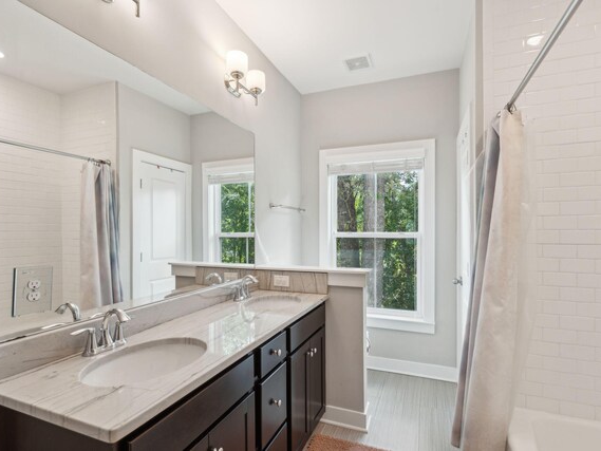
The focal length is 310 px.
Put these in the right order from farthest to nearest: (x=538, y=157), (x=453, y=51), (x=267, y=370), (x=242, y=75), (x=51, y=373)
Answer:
(x=453, y=51) → (x=242, y=75) → (x=538, y=157) → (x=267, y=370) → (x=51, y=373)

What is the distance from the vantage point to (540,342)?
1.67 m

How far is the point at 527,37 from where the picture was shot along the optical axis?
5.57ft

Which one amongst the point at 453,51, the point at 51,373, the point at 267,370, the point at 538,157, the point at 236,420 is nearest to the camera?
the point at 51,373

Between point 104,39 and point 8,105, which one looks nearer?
point 8,105

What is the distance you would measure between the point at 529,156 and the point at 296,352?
57.6 inches

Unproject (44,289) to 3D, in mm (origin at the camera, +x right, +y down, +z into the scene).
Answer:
(-877, 222, 1094)

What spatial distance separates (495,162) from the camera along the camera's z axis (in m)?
1.50

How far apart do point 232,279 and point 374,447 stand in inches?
52.8

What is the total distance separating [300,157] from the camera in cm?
319

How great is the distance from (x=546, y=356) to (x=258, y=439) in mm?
1562

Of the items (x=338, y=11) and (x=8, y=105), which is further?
(x=338, y=11)

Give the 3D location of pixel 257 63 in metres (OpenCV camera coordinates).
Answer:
(-0.34, -1.26, 2.44)

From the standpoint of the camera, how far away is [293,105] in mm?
3038

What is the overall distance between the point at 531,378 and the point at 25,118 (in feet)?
8.37

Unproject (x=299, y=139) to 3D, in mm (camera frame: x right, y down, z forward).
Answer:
(-8, -872, 3179)

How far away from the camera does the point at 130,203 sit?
4.63 feet

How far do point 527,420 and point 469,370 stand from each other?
1.23 ft

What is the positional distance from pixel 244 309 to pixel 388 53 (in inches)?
87.2

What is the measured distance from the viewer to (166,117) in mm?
1628

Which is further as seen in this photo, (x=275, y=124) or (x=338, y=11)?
(x=275, y=124)

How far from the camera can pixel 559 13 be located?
162 centimetres

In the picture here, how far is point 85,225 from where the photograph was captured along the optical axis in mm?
1206
